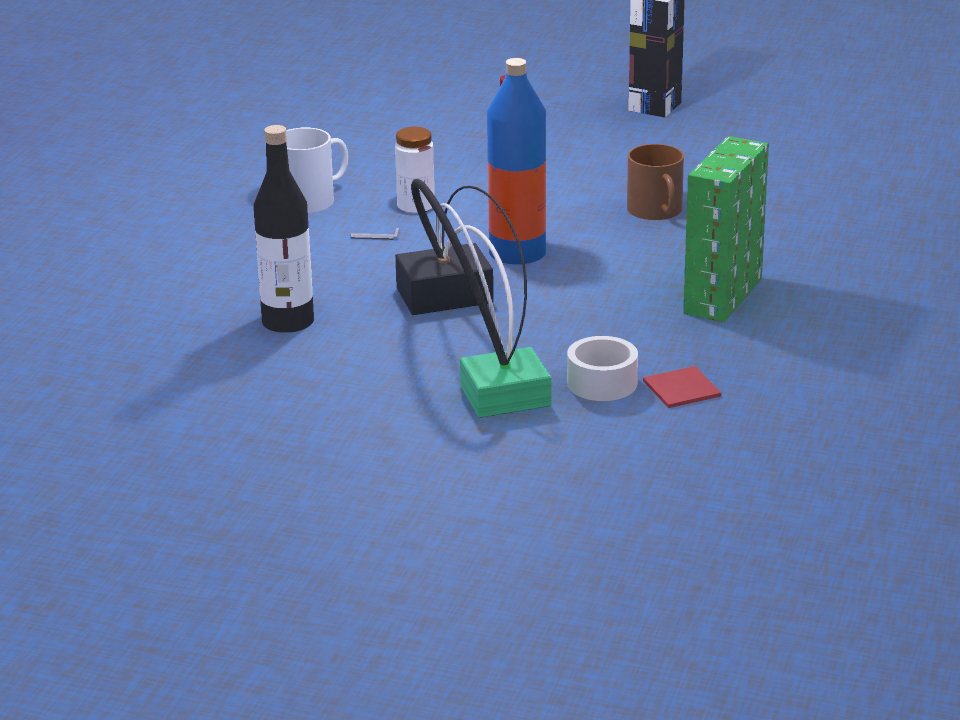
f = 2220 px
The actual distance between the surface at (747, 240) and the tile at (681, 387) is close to 0.3 m.
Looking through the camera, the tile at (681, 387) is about 3.0 m away.
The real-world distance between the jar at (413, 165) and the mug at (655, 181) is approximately 0.4 m.
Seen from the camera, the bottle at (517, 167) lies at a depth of 3.3 m.
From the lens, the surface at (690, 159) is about 3.7 m away.
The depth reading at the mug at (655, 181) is 3.5 m.
